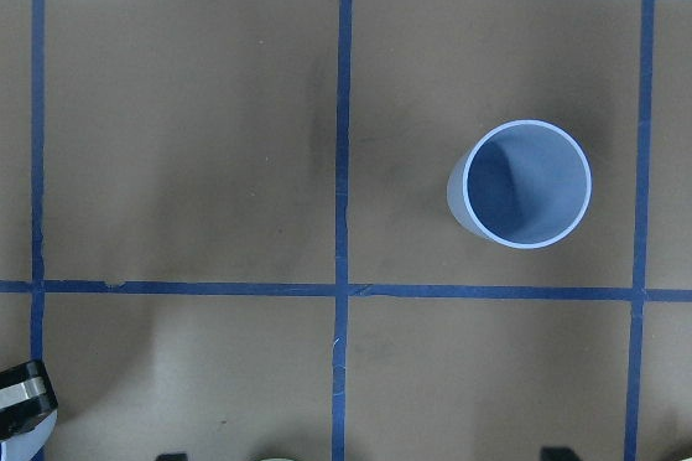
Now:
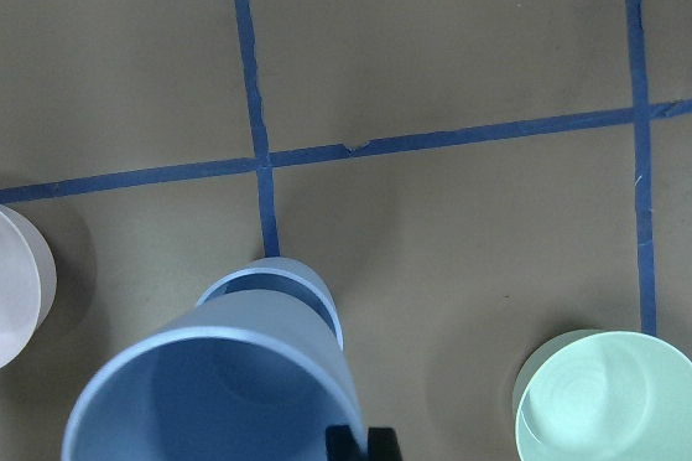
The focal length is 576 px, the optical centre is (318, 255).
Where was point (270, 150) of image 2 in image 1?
[45, 278]
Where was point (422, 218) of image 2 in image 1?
[162, 349]
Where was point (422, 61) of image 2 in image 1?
[174, 226]
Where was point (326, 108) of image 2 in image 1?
[94, 251]
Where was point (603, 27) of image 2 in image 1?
[316, 221]
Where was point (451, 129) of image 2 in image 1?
[191, 282]
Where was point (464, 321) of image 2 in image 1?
[188, 438]
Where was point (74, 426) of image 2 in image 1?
out of view
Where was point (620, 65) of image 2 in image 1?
[328, 251]
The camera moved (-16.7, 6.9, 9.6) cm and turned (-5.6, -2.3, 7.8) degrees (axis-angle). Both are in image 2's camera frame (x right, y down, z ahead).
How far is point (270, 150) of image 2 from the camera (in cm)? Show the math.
Same point in image 1: (45, 278)
Lens distortion: small
Corrected for the turn = (45, 278) rotated by (5.6, 2.3, -7.8) degrees = (75, 257)
Shift in x = 75 - 270 = -195 px
Pixels from centre = 75 - 318 = -243 px
Depth = (focal length × move right - pixels from centre × move ahead) / shift = (576 × (-16.7) - (-243) × 9.6) / (-195) = (-9619.2 - (-2332.8)) / (-195) = -7286.4 / (-195) = 37.4 cm
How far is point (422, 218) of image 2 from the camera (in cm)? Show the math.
Same point in image 1: (162, 349)
Lens distortion: small
Corrected for the turn = (162, 349) rotated by (5.6, 2.3, -7.8) degrees = (198, 310)
Shift in x = 198 - 422 = -224 px
Pixels from centre = 198 - 318 = -120 px
Depth = (focal length × move right - pixels from centre × move ahead) / shift = (576 × (-16.7) - (-120) × 9.6) / (-224) = (-9619.2 - (-1152)) / (-224) = -8467.2 / (-224) = 37.8 cm
